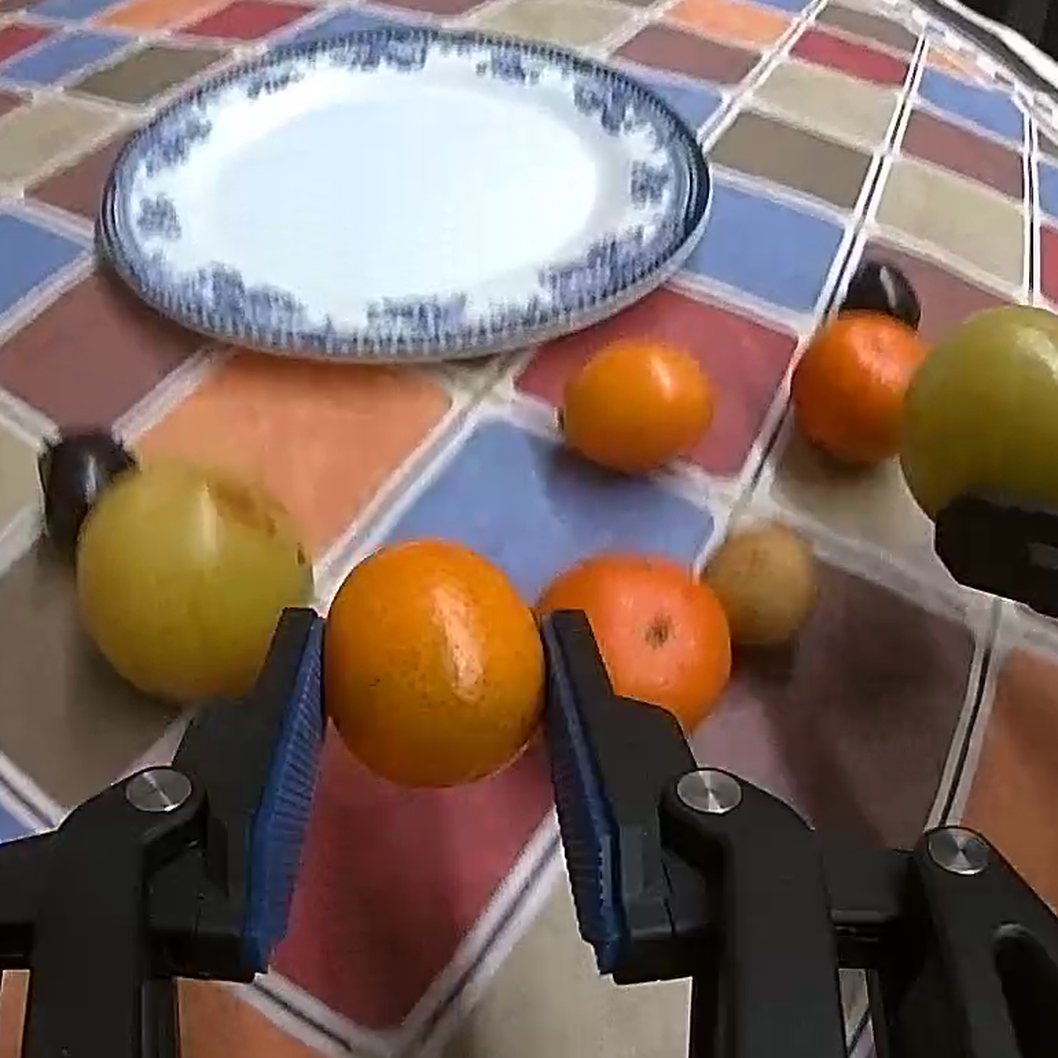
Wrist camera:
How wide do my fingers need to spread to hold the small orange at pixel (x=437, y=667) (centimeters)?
Approximately 2.9 centimetres.
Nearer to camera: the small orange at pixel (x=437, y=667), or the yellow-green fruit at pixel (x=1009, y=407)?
The small orange is nearer.
